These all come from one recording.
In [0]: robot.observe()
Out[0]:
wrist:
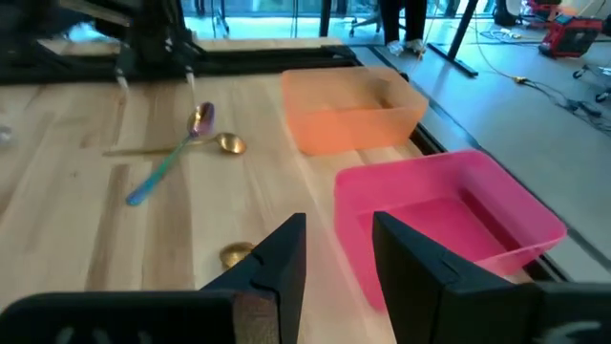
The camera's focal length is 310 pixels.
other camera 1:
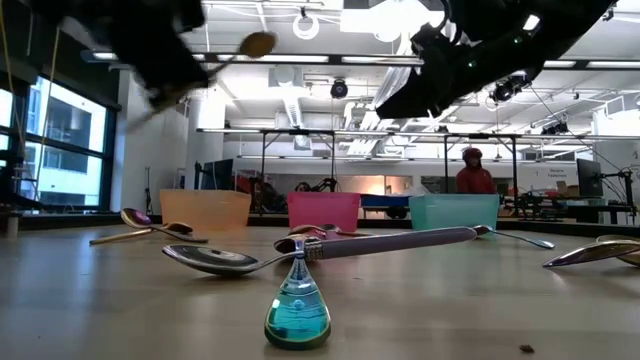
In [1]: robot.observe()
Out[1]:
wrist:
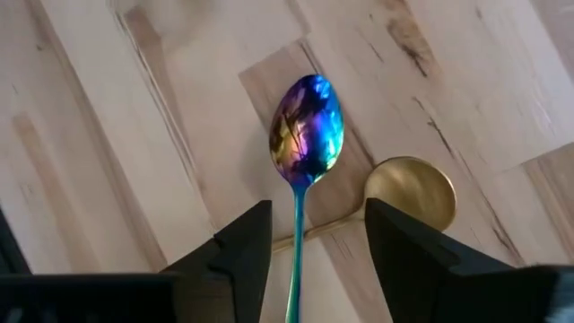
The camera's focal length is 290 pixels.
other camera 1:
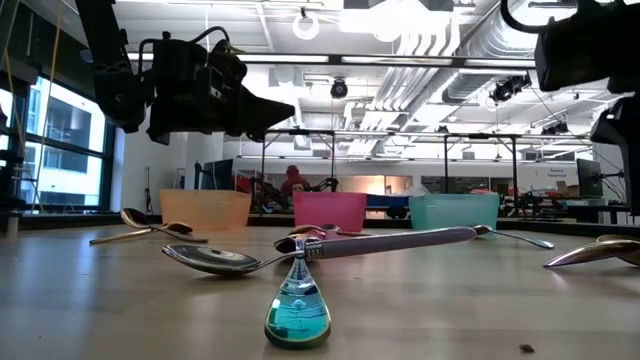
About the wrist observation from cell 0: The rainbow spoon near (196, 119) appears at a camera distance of 42.4 cm.
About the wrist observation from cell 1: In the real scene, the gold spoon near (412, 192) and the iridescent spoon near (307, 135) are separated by 5.7 cm, point to point.
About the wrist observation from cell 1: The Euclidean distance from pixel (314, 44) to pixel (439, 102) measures 6.6 cm.
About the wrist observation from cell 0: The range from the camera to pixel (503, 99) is 252.6 cm.
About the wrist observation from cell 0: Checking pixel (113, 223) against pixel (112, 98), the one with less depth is pixel (113, 223).
